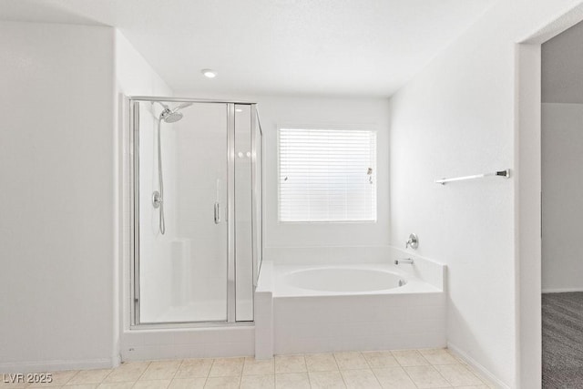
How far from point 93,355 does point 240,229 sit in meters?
1.27

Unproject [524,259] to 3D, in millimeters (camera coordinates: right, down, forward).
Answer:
(1267, 352, 1818)

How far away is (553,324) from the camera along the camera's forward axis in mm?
2961

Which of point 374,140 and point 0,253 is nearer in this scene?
point 0,253

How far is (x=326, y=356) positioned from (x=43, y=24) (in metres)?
2.95

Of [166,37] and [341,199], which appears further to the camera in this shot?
[341,199]

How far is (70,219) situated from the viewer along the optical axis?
2.20m

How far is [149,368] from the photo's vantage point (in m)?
2.23

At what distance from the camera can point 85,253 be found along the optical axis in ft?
7.25

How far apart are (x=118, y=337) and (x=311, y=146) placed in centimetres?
248

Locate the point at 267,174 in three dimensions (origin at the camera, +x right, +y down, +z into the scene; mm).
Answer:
(-262, -217, 3619)

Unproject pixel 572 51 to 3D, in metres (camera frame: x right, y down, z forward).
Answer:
(2.17, -1.10, 2.58)

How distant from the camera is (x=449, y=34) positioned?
231cm

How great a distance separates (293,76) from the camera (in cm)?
306

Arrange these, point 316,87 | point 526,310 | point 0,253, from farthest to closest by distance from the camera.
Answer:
1. point 316,87
2. point 0,253
3. point 526,310

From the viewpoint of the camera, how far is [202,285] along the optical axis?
2482 millimetres

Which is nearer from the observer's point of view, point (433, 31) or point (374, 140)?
point (433, 31)

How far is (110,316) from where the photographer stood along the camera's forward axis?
222 centimetres

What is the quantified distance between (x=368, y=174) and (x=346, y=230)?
26.3 inches

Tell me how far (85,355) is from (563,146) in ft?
17.4

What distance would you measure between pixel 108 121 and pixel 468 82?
2417 mm

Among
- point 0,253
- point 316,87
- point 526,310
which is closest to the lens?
point 526,310

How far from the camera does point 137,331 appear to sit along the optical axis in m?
2.36
